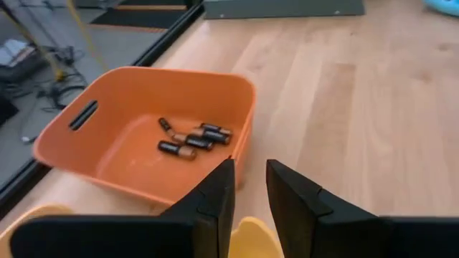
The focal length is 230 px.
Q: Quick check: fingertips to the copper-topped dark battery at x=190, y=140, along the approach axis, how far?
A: 16.1 centimeters
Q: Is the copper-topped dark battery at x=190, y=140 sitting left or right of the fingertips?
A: left
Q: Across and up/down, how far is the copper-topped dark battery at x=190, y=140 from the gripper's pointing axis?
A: 6.0 centimeters to the left, then 4.9 centimeters down
